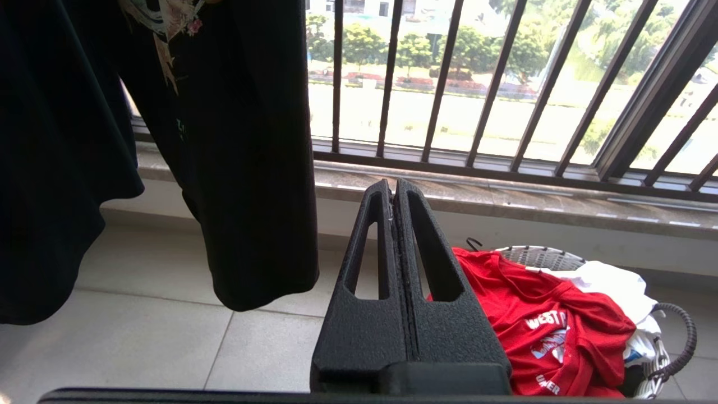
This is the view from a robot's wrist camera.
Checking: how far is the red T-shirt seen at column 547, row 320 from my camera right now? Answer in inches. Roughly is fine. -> 25 inches
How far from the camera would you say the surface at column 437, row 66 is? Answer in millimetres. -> 899 millimetres
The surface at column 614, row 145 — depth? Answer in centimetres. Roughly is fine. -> 101 centimetres
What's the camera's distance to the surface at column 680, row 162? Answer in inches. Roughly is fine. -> 41 inches
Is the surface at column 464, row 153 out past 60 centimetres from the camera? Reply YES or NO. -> YES
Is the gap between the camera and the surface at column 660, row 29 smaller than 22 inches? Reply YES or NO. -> NO
